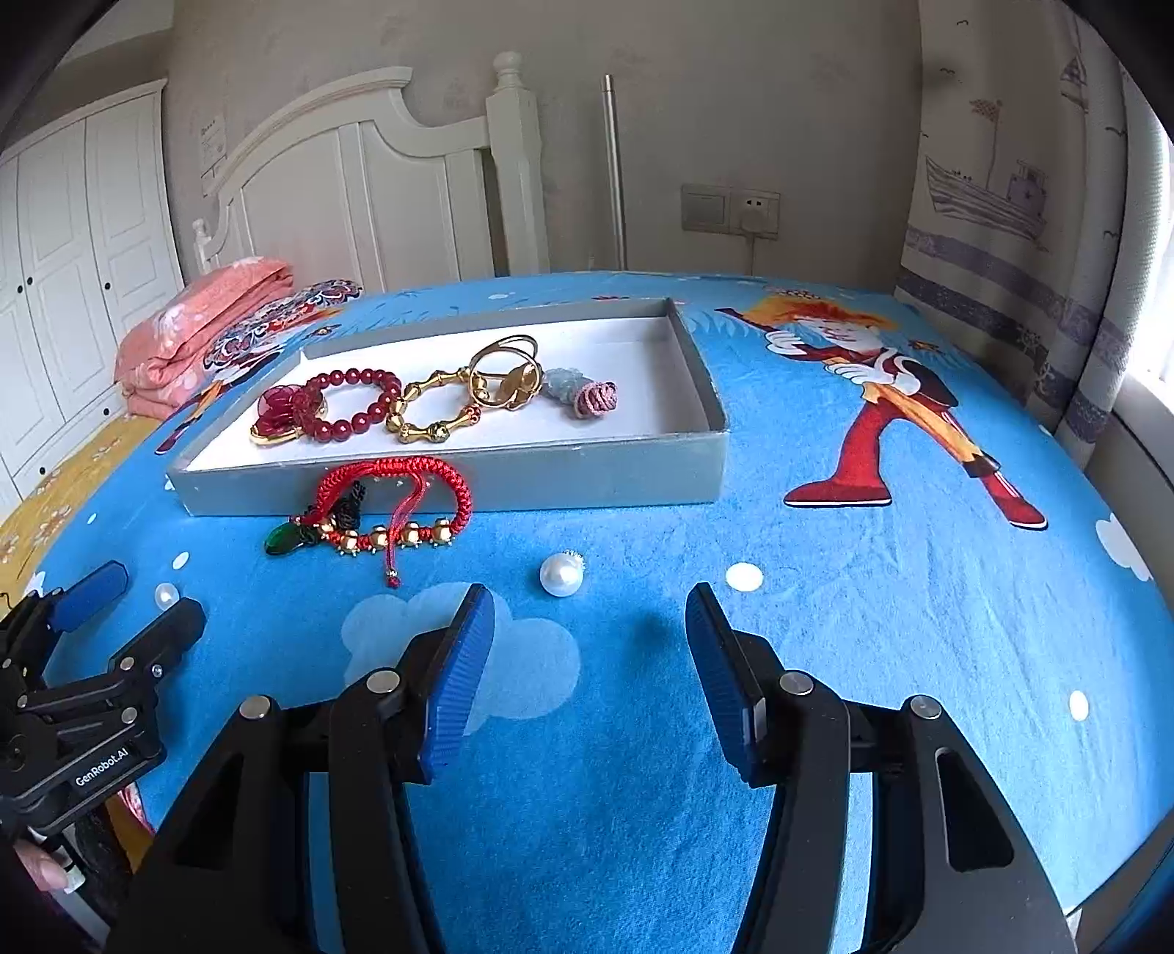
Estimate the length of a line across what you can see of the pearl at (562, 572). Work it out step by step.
Real span ≈ 1.4 cm
Opposite edges: (562, 552), (562, 596)
Apparent span = 596 − 552 = 44 px
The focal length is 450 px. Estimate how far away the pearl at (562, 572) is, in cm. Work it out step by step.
Distance from the camera = focal length × real span ÷ apparent span = 450 × 1.4 ÷ 44 = 14.3 cm
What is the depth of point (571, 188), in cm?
73.5
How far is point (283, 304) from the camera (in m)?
0.745
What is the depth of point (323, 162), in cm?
77.9
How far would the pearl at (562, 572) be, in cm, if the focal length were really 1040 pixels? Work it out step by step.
Distance from the camera = focal length × real span ÷ apparent span = 1040 × 1.4 ÷ 44 = 33.1 cm
